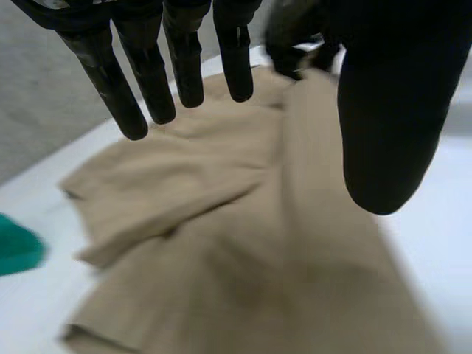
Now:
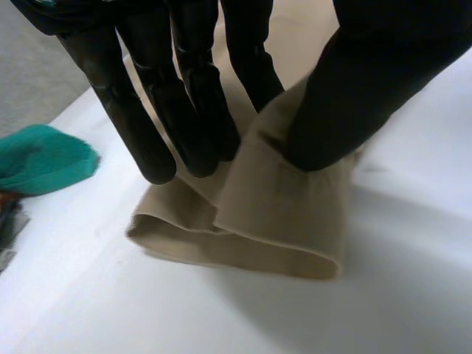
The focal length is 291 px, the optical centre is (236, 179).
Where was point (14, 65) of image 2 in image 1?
out of view
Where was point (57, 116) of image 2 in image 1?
[7, 182]
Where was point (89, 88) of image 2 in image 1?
[47, 158]
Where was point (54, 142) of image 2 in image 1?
[8, 232]
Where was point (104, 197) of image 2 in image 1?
[48, 293]
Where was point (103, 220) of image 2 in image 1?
[44, 318]
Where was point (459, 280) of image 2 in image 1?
out of view
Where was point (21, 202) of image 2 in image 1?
out of view
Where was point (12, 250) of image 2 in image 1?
out of view
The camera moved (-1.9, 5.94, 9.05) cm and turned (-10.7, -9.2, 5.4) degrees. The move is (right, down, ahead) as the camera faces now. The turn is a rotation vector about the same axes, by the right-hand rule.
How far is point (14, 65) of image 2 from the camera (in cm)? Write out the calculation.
In image 1: out of view, so can't triangulate
Depth ≈ 56.0 cm
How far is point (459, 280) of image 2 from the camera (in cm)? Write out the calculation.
In image 1: out of view, so can't triangulate
Depth ≈ 11.5 cm
